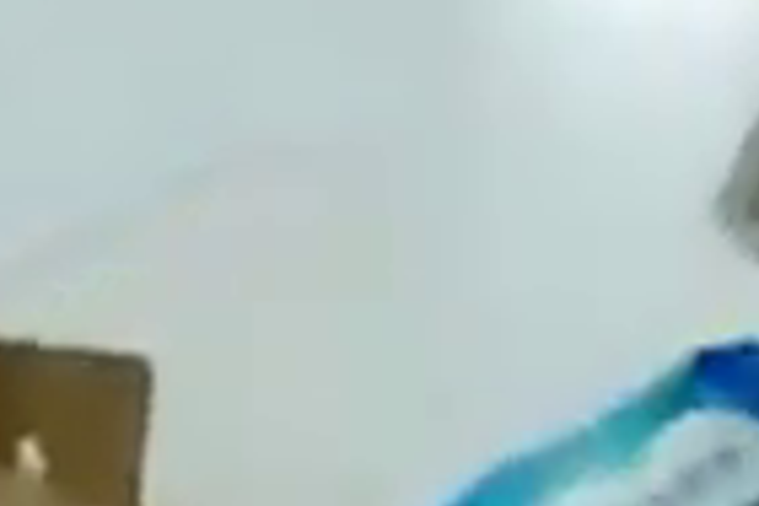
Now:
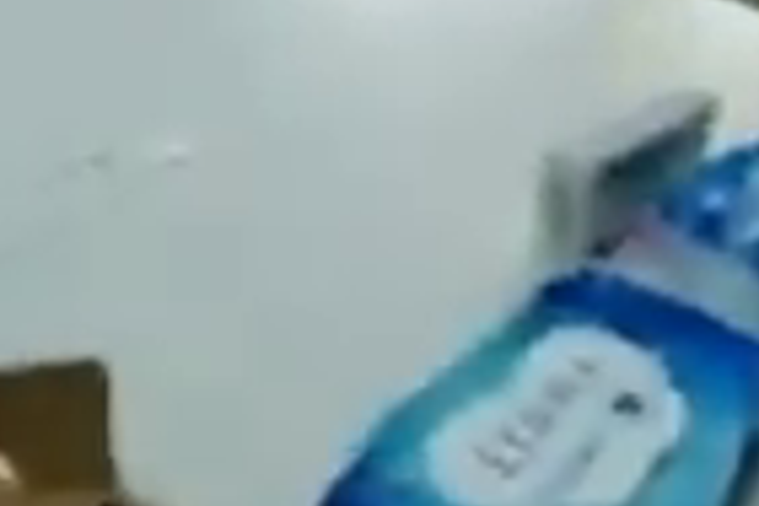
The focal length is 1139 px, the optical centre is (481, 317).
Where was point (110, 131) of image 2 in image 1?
[262, 102]
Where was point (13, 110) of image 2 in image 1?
[166, 63]
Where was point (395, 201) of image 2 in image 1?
[554, 230]
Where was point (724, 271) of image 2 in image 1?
out of view
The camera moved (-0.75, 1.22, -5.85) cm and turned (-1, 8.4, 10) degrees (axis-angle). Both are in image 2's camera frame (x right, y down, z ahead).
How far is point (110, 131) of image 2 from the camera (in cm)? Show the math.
Match in image 1: (262, 102)
Lens distortion: too large to triangulate
Depth ≈ 64.3 cm
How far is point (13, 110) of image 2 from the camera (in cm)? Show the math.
Match in image 1: (166, 63)
Lens distortion: too large to triangulate
Depth ≈ 65.8 cm
